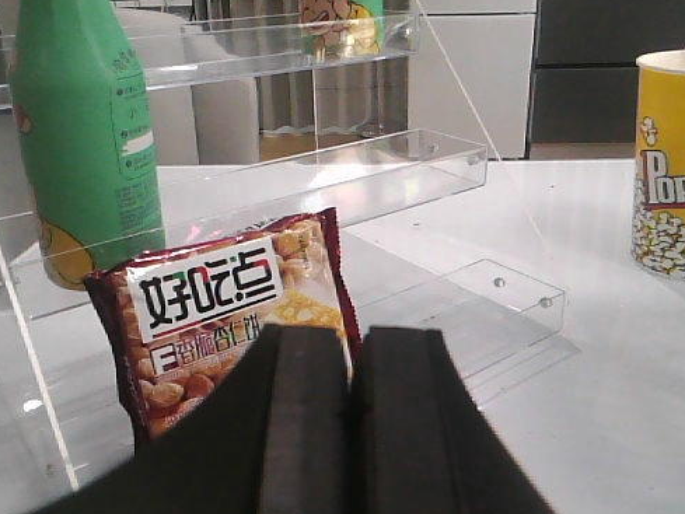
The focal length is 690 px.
Q1. Depth estimate for the spot at pixel [629, 216], please.
[A] 144.0cm [B] 285.3cm [C] 72.6cm
A1. C

Q2. Which lies at a shorter distance from the camera: the spot at pixel [133, 315] or the spot at pixel [282, 513]?
[A] the spot at pixel [282, 513] [B] the spot at pixel [133, 315]
A2. A

Q3. What depth does the camera see the spot at pixel [370, 303] at?
[A] 205.2cm [B] 86.9cm [C] 133.5cm [D] 56.5cm
A3. D

Q4. I want to know how far the spot at pixel [660, 341] is from the camera.
[A] 25.5cm [B] 50.0cm [C] 97.7cm [D] 191.2cm
A4. B

Q5. For this image, determine the depth of the spot at pixel [598, 482].
[A] 22.4cm [B] 37.1cm
A5. B

Q6. Please report the distance between the lens and the spot at pixel [308, 300].
[A] 157.1cm [B] 19.1cm [C] 38.6cm [D] 77.9cm
A6. C

Q7. What is the Euclidean distance between the spot at pixel [133, 315] and the spot at pixel [282, 513]?
[A] 27.7cm [B] 17.9cm [C] 11.5cm [D] 7.5cm
A7. A

